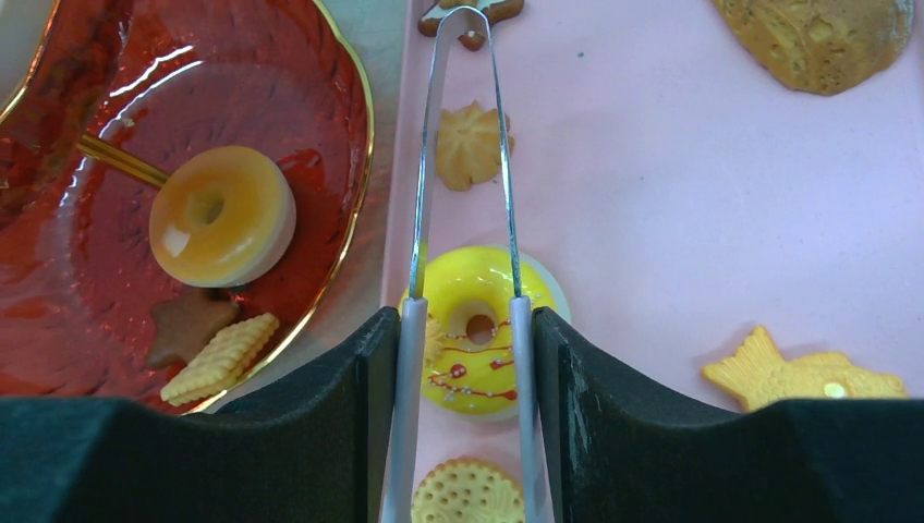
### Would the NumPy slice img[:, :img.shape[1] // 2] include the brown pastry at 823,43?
no

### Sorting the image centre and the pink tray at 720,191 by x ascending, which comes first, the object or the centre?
the centre

